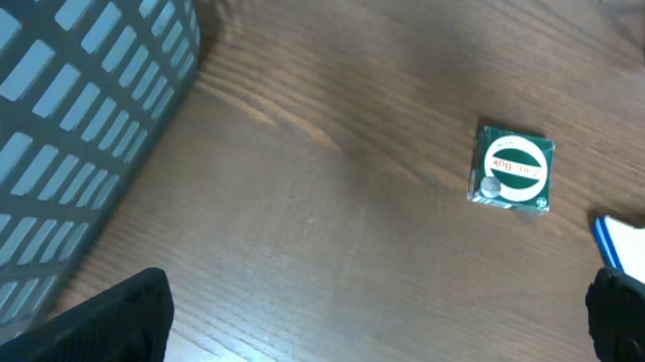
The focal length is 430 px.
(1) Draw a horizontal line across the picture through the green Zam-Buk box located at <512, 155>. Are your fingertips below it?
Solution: yes
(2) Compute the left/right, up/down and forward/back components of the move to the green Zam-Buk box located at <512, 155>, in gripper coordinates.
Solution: 11.6 centimeters to the right, 10.0 centimeters down and 25.3 centimeters forward
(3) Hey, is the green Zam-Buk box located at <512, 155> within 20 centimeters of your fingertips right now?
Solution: no
